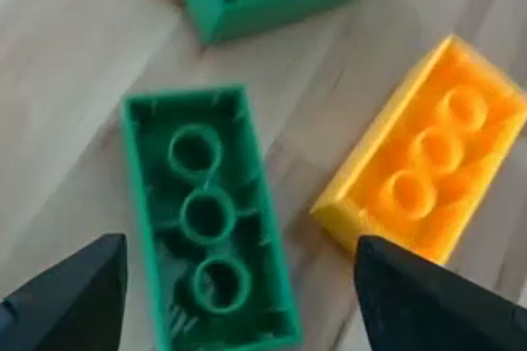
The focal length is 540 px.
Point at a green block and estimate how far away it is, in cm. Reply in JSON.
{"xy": [221, 296], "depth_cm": 12.6}
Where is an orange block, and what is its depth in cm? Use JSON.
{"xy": [404, 194], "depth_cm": 14.3}
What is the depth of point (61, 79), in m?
0.155
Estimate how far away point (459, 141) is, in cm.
15.0
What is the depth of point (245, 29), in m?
0.162
